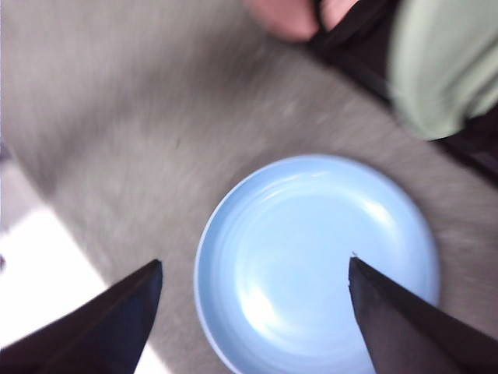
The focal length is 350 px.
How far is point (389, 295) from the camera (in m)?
0.092
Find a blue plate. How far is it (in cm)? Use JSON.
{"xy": [281, 238], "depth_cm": 32.3}
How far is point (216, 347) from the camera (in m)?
0.288
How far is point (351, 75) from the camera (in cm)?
35.7
